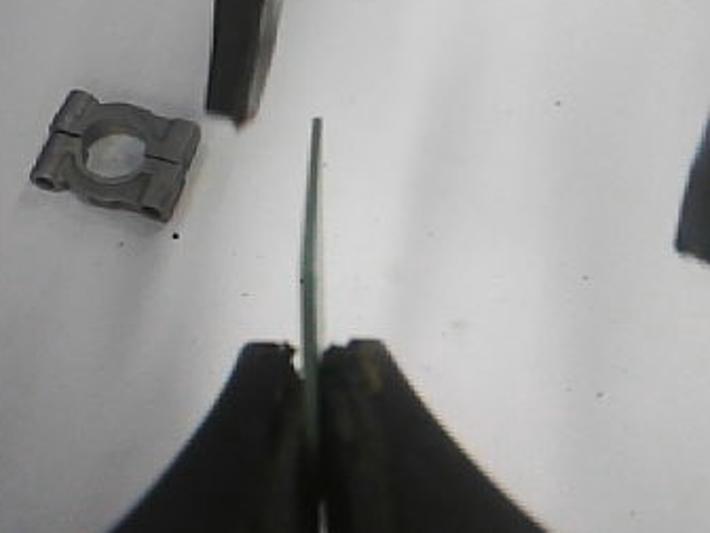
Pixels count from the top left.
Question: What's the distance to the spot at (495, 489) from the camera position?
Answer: 0.091 metres

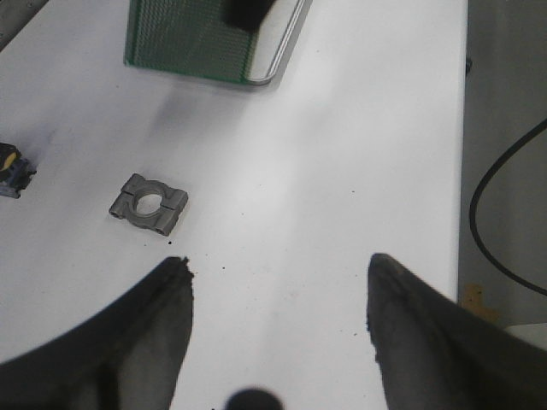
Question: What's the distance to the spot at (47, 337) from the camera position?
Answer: 0.290 metres

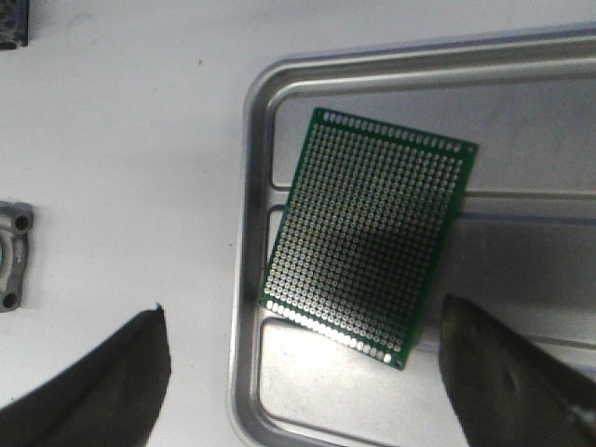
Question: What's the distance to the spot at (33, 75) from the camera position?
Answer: 0.245 metres

